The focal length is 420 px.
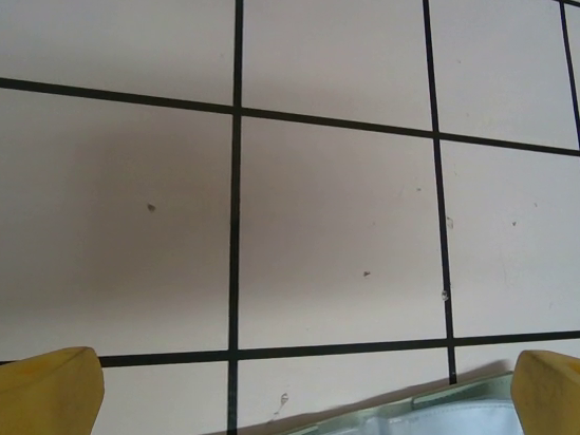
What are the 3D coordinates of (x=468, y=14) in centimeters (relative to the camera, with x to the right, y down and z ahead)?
(9.9, -11.3, 22.7)

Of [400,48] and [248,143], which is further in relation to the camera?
[400,48]

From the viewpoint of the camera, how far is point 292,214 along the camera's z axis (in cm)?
17.8

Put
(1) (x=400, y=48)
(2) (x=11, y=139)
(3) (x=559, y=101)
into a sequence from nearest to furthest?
(2) (x=11, y=139) → (1) (x=400, y=48) → (3) (x=559, y=101)

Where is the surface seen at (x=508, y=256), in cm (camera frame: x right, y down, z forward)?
(11.0, 1.9, 20.7)

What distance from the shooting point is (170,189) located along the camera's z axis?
0.542 ft

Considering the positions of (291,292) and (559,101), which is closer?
(291,292)

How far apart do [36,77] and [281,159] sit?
9.8 centimetres

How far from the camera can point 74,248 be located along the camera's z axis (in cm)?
15.2

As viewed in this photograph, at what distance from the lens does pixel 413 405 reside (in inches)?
6.98

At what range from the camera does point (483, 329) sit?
19.5 centimetres

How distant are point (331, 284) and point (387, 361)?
4.2 cm

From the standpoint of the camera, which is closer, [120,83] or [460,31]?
[120,83]

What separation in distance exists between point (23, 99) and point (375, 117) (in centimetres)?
14.6

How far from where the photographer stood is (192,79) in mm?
176

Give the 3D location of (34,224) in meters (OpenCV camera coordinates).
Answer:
(-0.091, 0.002, 0.150)

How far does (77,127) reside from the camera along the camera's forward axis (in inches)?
6.27

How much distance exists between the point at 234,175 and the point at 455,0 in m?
0.163

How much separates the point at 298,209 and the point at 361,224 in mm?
30

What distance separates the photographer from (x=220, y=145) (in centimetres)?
17.4

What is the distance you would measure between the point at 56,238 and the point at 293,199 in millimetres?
91

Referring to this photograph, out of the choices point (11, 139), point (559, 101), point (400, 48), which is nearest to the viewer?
point (11, 139)

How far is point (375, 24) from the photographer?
0.208m
